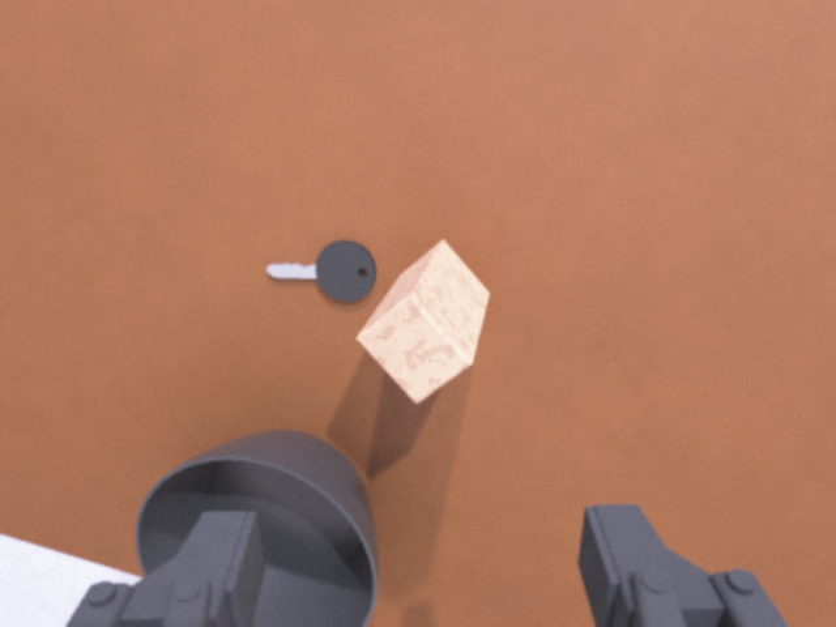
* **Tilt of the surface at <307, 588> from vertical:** 21°
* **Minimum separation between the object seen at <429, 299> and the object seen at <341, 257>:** 0.010m
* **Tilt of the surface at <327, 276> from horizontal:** 0°
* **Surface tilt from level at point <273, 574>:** 68°
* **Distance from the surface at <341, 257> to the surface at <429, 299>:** 0.075m
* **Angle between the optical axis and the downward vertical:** 22°
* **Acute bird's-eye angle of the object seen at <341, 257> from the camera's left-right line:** 22°
